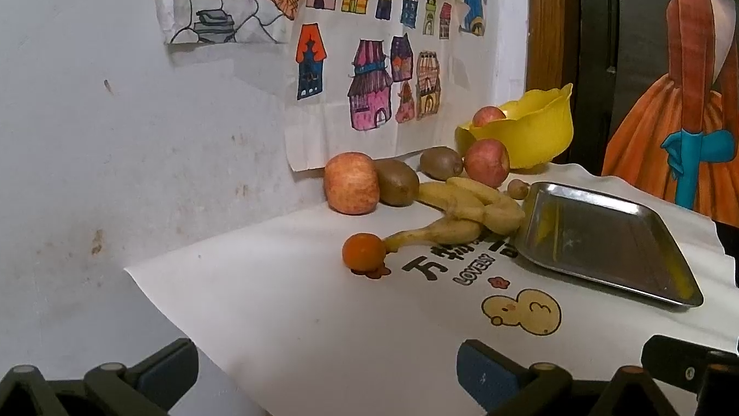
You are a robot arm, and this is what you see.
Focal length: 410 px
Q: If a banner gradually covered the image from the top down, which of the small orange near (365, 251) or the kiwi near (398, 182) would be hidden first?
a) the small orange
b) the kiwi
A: b
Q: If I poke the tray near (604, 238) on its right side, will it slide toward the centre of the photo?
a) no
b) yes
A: b
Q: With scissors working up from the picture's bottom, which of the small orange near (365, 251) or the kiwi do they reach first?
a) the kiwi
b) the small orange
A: b
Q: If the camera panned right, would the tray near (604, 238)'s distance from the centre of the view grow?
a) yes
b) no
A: b
